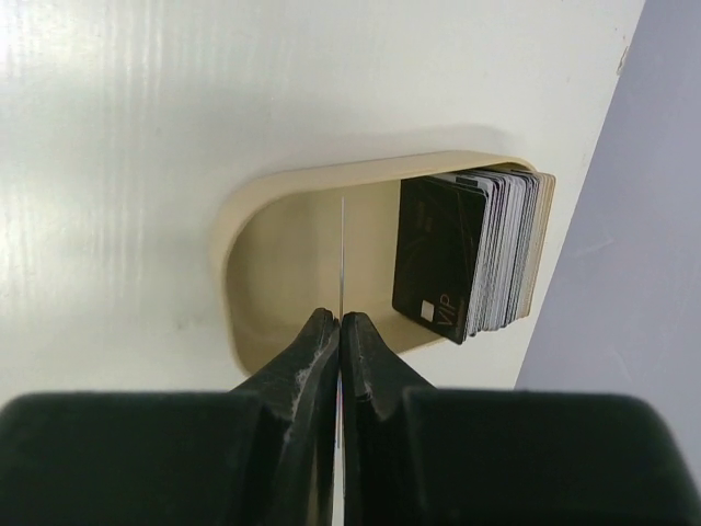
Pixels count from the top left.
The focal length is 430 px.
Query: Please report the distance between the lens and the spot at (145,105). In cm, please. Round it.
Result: about 19 cm
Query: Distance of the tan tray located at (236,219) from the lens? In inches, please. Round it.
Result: about 8 in
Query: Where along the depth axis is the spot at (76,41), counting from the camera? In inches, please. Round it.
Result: about 7 in
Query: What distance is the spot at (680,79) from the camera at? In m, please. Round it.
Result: about 0.32 m
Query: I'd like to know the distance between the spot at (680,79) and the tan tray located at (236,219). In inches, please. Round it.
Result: about 14 in
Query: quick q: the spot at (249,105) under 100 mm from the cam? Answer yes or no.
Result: no
